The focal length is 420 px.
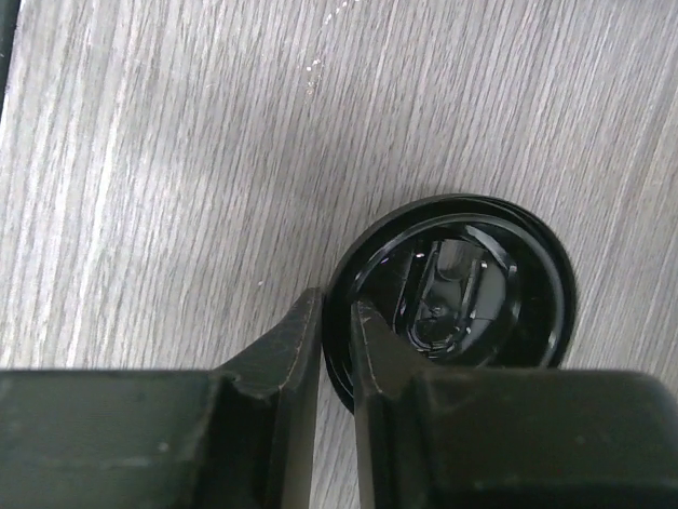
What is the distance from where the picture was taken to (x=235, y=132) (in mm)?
136

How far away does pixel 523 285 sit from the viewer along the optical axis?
0.146 m

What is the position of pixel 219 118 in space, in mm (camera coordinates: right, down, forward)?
(-38, -43, 134)

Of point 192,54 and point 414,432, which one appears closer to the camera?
point 414,432

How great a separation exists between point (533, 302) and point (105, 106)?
151mm

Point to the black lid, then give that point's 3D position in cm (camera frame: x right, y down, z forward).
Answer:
(460, 302), at (4.3, 1.7, 15.0)

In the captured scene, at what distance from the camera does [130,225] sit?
0.134 meters

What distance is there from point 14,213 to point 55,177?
0.016m

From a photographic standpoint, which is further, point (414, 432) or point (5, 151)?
point (5, 151)

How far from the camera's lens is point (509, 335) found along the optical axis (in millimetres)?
151

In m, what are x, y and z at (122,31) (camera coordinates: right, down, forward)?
(-0.064, -0.066, 0.124)

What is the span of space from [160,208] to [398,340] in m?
0.087

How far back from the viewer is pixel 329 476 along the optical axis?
0.552ft

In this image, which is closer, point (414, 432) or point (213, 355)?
point (414, 432)

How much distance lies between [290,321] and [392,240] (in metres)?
0.042

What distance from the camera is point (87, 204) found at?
0.426ft

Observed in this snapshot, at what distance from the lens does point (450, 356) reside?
154 millimetres

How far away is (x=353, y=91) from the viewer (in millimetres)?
143
